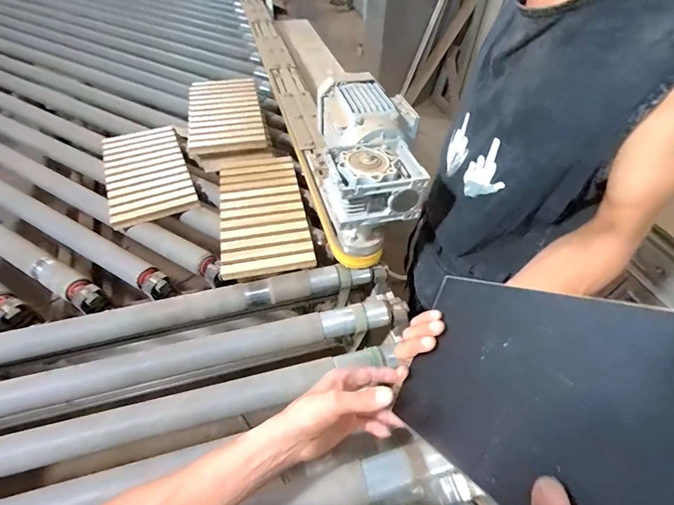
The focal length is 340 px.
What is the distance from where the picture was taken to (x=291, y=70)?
1.191 meters

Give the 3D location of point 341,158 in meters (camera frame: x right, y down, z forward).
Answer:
(0.007, -0.154, 0.555)

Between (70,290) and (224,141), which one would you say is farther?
(224,141)

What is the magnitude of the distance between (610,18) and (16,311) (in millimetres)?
1017

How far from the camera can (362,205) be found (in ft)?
1.790

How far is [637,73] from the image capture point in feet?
1.228

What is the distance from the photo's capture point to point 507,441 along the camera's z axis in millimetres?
287

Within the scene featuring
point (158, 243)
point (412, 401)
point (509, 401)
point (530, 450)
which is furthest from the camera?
point (158, 243)

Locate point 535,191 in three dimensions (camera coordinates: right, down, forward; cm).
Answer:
(29.2, -9.0, 50.1)

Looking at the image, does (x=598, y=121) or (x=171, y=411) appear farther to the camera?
(x=171, y=411)

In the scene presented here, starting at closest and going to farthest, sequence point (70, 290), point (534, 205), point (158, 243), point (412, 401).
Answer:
point (412, 401) < point (534, 205) < point (70, 290) < point (158, 243)

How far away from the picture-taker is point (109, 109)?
1.192m

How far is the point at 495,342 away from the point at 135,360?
0.550 meters

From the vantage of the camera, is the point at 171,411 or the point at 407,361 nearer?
the point at 407,361

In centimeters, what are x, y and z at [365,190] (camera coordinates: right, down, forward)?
(4.3, -9.4, 51.6)

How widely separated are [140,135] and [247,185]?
412mm

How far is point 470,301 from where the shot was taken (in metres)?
0.391

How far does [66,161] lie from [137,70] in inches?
31.86

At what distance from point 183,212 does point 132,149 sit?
344mm

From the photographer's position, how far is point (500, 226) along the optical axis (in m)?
0.550

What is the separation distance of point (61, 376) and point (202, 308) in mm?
232

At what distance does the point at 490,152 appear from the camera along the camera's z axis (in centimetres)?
53.3

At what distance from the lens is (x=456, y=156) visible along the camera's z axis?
24.85 inches
